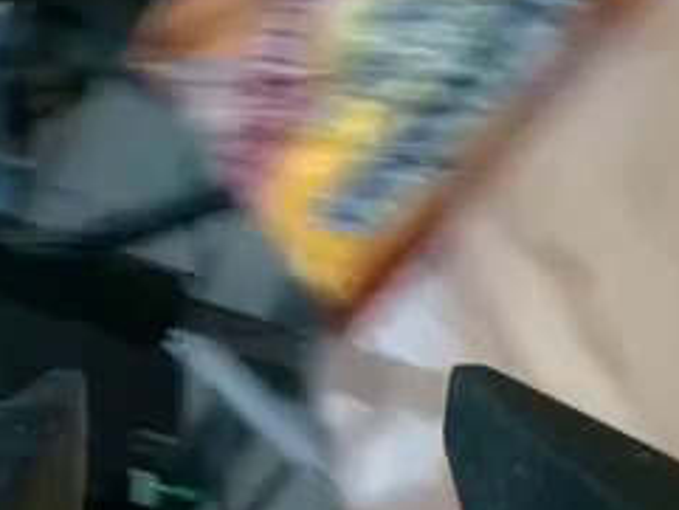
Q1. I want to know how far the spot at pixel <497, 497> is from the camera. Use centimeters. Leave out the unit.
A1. 9.6

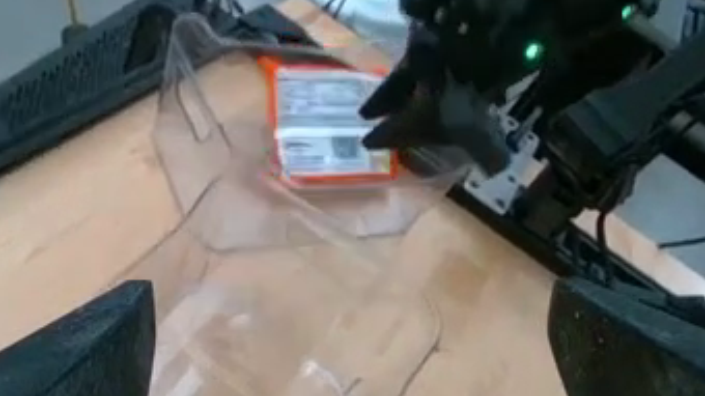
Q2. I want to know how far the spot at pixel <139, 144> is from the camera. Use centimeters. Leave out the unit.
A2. 55.2

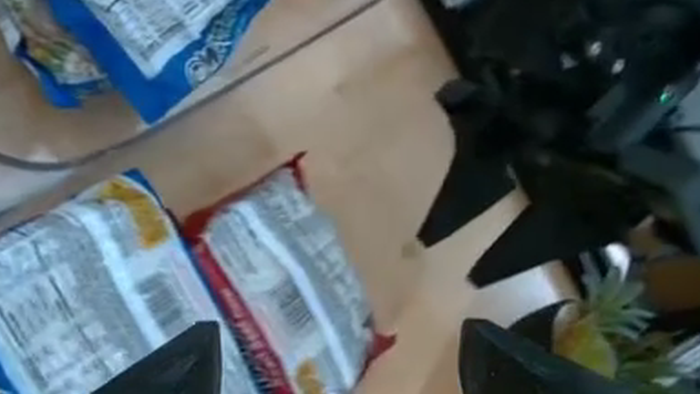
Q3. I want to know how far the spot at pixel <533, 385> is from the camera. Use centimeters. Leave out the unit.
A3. 8.0

